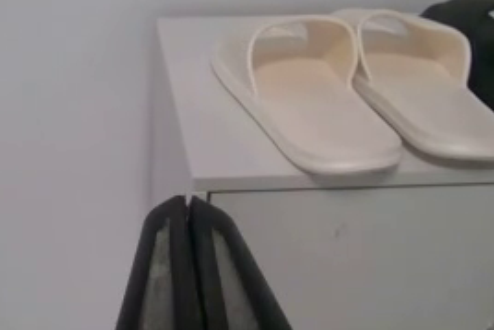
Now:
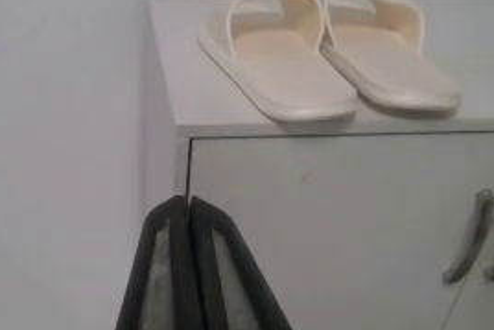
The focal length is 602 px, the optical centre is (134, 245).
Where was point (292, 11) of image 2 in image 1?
[319, 38]
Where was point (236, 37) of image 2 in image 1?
[258, 70]
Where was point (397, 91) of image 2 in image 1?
[447, 139]
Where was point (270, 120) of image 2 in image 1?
[300, 172]
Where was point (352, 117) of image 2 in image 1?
[396, 168]
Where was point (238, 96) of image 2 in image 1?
[262, 140]
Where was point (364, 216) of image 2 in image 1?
[402, 273]
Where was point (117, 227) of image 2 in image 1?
[121, 258]
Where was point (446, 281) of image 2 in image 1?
out of view
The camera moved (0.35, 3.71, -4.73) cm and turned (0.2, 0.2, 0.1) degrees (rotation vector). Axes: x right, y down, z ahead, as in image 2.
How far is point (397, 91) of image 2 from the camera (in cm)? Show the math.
In image 1: (447, 139)
Lens distortion: small
Corrected for the turn = (447, 139) rotated by (-0.2, -0.2, -0.1) degrees = (444, 141)
Shift in y = 141 - 91 = 50 px
Pixels from centre = 141 - 245 = -104 px
Depth = (focal length * move down - pixels from centre * move ahead) / shift = (602 * 3.71 - (-104) * (-4.73)) / 50 = (2233.42 - 491.92) / 50 = 1741.5 / 50 = 34.8 cm
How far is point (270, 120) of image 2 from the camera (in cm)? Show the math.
In image 1: (300, 172)
Lens distortion: small
Corrected for the turn = (300, 172) rotated by (-0.2, -0.2, -0.1) degrees = (298, 174)
Shift in y = 174 - 120 = 54 px
Pixels from centre = 174 - 245 = -71 px
Depth = (focal length * move down - pixels from centre * move ahead) / shift = (602 * 3.71 - (-71) * (-4.73)) / 54 = (2233.42 - 335.83) / 54 = 1897.59 / 54 = 35.1 cm
